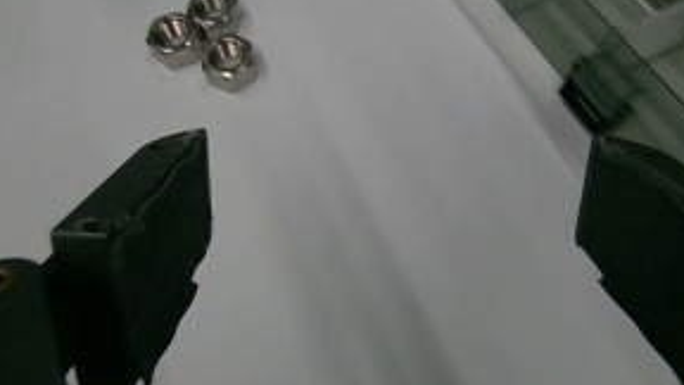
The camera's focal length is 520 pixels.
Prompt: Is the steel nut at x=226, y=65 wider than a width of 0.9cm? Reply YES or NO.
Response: YES.

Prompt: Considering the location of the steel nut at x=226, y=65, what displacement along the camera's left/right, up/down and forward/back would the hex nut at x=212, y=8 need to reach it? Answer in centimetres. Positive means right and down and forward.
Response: 0.9, 2.7, -1.0

